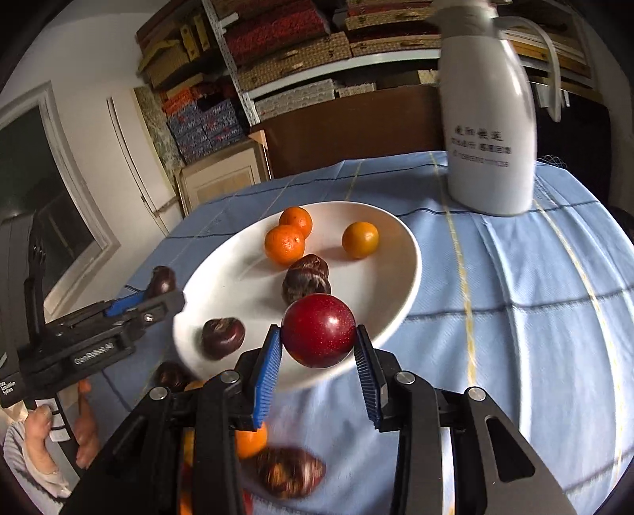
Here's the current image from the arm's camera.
The estimated depth of pixel (113, 243) from the camera is 0.95 metres.
Measured from the camera, the farther of pixel (472, 203) and pixel (118, 241) is pixel (118, 241).
From where the picture was taken, pixel (253, 460) is about 0.12 metres away.
The depth of pixel (142, 145) is 1.01 metres.
From where the picture was taken, pixel (352, 239) is about 0.24 metres away.
The depth of pixel (419, 346) is 0.17 metres.
